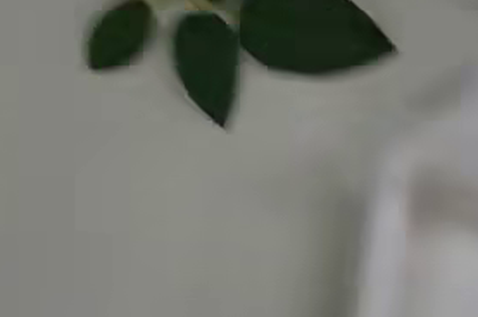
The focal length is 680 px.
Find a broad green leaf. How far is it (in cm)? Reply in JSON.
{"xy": [289, 28], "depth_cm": 31.9}
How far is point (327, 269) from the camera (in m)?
0.308
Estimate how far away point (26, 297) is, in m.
0.341
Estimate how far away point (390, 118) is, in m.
0.311
